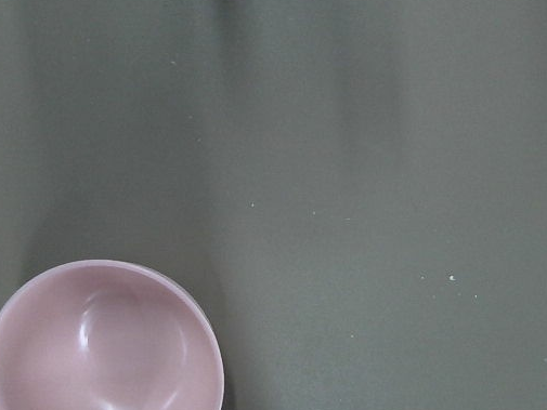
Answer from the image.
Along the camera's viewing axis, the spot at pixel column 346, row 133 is 13 in out.
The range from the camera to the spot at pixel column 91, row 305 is 13 in.
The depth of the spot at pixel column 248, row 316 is 13 in.
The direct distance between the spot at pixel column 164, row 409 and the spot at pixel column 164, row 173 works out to 6 in.
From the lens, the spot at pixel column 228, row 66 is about 12 in away.
